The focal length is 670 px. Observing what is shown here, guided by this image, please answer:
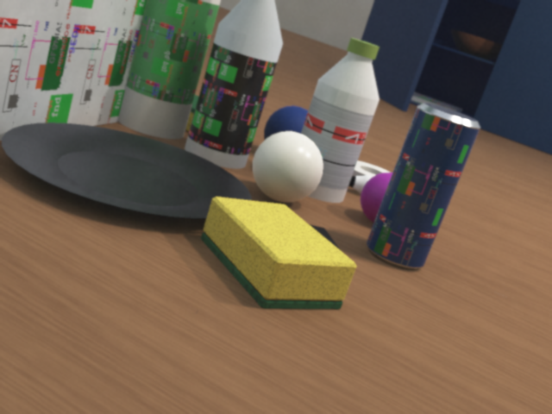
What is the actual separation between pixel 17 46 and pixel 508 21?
74.32 inches

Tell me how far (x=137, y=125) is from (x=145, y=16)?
11.4 cm

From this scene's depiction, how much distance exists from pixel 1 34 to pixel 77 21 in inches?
3.78

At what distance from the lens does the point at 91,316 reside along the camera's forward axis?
1.131ft

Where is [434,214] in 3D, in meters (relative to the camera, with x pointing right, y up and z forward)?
(0.129, -0.006, 0.546)

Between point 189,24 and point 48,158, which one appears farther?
point 189,24

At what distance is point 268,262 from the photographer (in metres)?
0.410

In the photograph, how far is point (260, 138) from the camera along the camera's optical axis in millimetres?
878

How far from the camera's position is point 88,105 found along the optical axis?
2.169 ft

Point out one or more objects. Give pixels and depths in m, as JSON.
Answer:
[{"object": "plate", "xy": [122, 168], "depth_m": 0.573}, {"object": "ball", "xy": [287, 166], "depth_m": 0.599}]

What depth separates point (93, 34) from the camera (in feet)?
2.043

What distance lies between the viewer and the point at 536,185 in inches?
48.15

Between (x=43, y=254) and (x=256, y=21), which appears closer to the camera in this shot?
(x=43, y=254)

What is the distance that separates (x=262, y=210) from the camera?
483 millimetres

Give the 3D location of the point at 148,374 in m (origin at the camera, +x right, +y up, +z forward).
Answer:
(-0.060, -0.079, 0.313)

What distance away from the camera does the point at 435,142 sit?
0.527 m

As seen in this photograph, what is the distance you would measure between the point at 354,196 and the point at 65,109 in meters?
0.318

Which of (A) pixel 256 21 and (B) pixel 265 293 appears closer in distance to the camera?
(B) pixel 265 293
